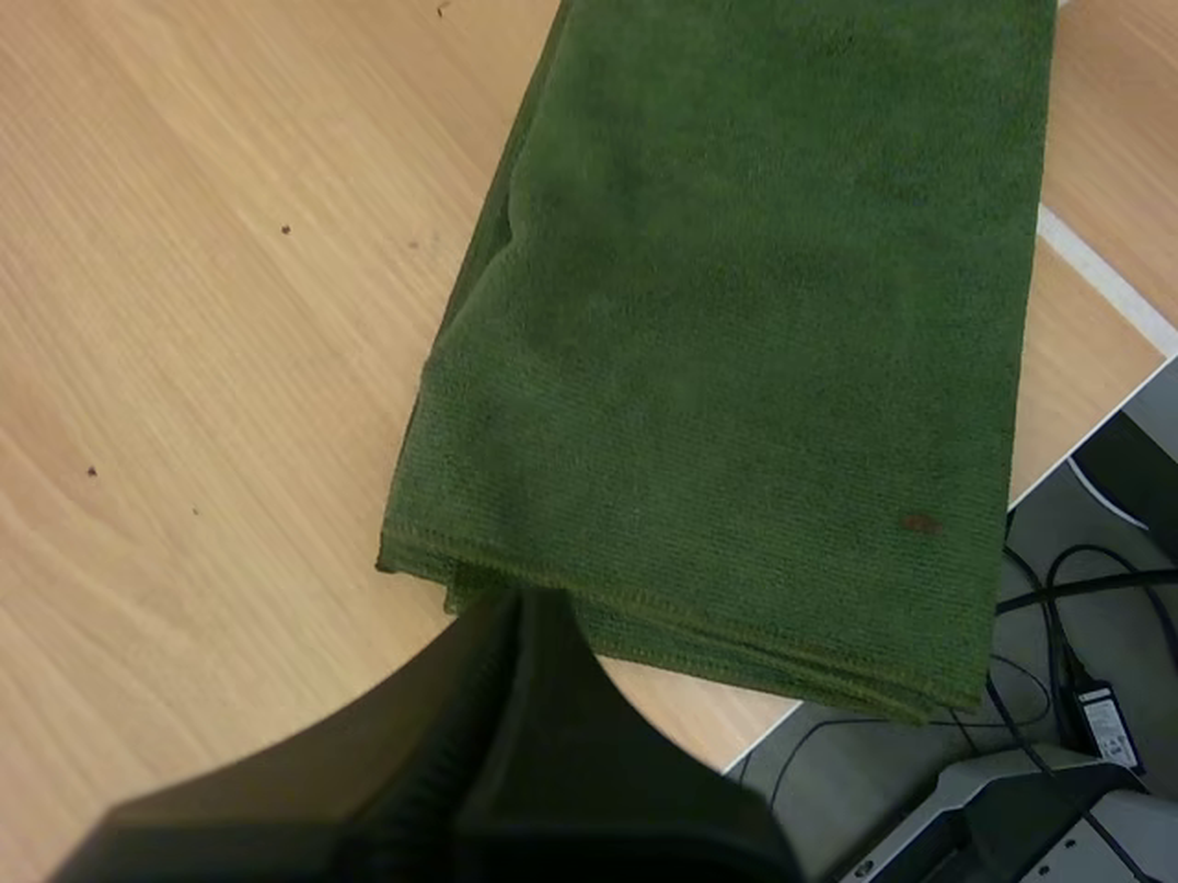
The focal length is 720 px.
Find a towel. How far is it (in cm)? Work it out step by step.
Location: (737, 332)
Edge pixels: (451, 297), (1019, 365)
Apparent size = √((1019 - 451)² + (365 - 297)²) = 572 px
True size ≈ 20.8 cm
Depth = focal length × true size / apparent size = 720 × 20.8 / 572 = 26.2 cm
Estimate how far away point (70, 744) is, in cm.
22.7
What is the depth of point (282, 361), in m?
0.265
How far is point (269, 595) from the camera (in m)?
0.242
